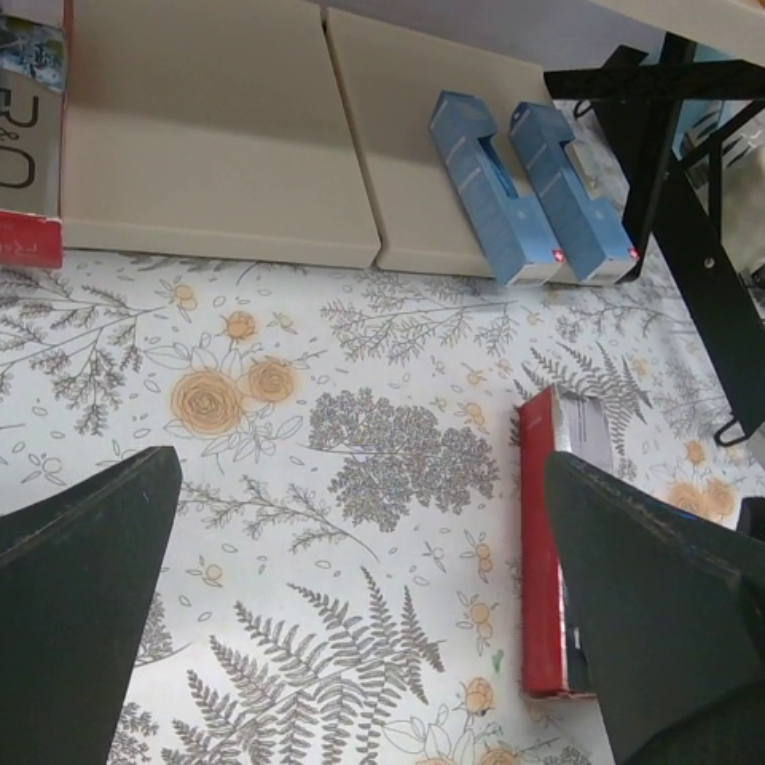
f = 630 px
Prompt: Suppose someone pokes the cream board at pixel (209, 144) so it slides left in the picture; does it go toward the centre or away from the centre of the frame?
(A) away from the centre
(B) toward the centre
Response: A

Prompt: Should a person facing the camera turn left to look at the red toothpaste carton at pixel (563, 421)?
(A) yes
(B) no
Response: A

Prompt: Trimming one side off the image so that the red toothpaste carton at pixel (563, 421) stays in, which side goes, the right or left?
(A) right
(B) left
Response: B

